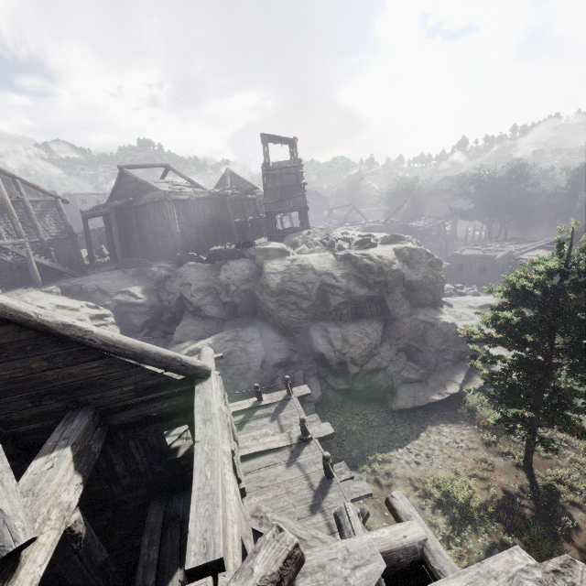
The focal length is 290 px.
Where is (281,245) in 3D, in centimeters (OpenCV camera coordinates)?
(-75, -309, 1919)

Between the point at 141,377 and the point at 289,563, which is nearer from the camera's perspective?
the point at 289,563

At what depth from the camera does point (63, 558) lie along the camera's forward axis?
15.2 feet

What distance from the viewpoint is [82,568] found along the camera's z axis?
15.9 ft

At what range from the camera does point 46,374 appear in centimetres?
587

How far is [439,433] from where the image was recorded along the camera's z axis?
11953mm

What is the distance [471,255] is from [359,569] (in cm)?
3308

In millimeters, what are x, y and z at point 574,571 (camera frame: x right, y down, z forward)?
(2667, 2641, 2775)

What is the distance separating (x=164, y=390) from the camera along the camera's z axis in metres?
6.59

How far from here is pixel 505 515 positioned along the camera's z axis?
8.66m

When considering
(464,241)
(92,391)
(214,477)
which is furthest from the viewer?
(464,241)

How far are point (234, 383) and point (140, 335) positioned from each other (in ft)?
31.3

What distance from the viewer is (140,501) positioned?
749 centimetres

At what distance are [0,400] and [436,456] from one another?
12.9 m

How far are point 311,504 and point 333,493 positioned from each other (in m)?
0.59

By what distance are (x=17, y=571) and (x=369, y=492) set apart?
633cm

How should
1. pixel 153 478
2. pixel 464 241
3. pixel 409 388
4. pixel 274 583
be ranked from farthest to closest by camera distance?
pixel 464 241, pixel 409 388, pixel 153 478, pixel 274 583

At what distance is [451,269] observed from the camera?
32.3 meters

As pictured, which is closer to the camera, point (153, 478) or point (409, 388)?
point (153, 478)

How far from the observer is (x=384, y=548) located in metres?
3.32

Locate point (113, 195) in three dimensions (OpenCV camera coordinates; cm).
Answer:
(-1707, -930, 2794)

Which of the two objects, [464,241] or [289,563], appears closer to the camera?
[289,563]

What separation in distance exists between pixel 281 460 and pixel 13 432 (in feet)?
19.8
